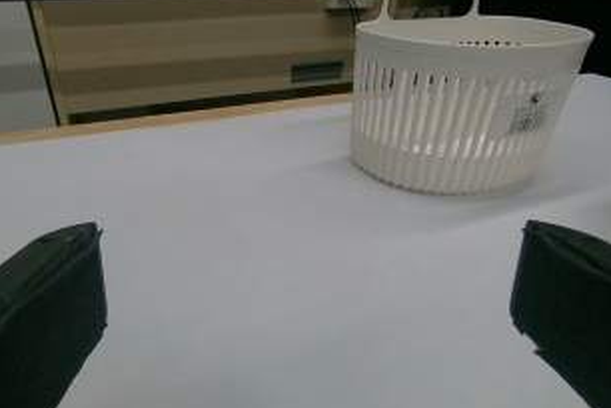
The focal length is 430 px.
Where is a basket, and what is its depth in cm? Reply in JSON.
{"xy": [464, 79], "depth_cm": 25.5}
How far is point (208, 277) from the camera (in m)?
0.228
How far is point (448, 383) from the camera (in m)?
0.171
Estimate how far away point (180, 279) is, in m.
0.227
